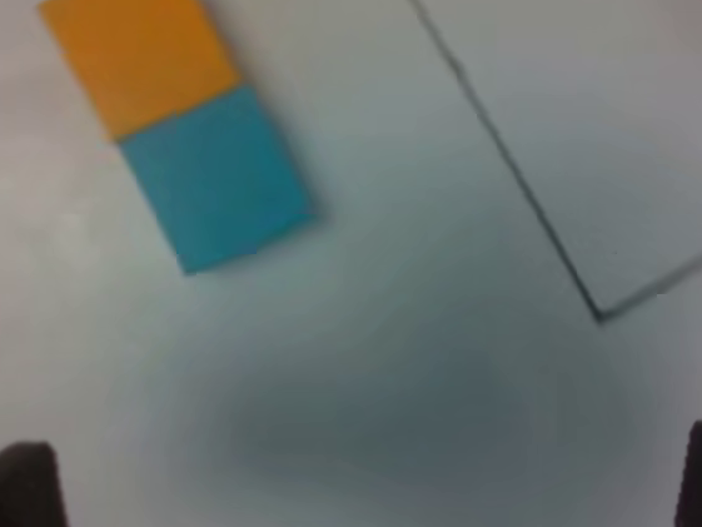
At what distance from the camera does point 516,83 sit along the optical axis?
237mm

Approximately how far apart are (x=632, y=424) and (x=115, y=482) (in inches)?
6.18

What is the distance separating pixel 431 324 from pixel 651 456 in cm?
8.1

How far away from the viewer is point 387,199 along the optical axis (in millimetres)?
229

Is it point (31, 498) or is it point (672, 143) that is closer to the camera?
point (31, 498)

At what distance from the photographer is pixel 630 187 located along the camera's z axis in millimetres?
241

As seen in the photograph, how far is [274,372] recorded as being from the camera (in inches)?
8.71

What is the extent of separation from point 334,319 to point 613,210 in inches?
3.71

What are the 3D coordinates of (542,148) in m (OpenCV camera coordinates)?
(0.059, -0.036, 0.237)

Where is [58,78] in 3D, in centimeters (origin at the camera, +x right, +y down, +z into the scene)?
(-8.5, -5.4, 22.1)

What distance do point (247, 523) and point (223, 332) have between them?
0.056 m

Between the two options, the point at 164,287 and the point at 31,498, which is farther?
the point at 164,287

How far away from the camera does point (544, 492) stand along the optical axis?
232mm

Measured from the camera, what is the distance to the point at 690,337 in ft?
0.794

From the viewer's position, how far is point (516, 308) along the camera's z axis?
0.233m

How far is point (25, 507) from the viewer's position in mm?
105

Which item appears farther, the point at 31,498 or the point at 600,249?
the point at 600,249

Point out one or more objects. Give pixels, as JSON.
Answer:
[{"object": "orange cube", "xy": [135, 50]}]
